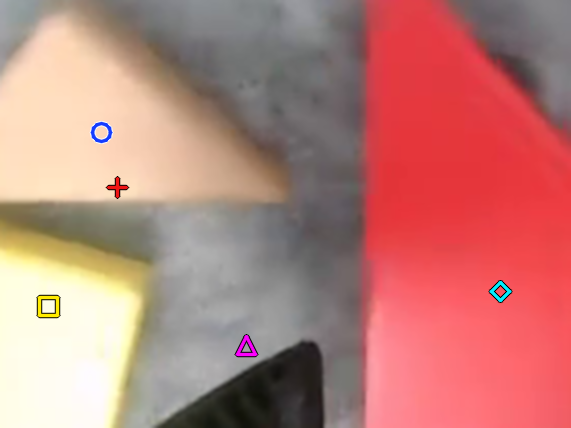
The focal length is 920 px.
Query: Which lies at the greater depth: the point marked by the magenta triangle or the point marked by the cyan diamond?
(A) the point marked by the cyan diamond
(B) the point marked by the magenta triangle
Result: B
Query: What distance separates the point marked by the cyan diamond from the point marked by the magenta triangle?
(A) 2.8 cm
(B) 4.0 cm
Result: B
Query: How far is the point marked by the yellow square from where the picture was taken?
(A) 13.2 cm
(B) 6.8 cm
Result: A
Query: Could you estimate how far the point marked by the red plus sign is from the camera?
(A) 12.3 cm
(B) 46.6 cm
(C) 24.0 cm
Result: A
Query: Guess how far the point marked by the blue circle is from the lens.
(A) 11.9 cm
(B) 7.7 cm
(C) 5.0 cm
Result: A
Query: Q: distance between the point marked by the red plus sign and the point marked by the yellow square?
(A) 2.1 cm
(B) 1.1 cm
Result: A
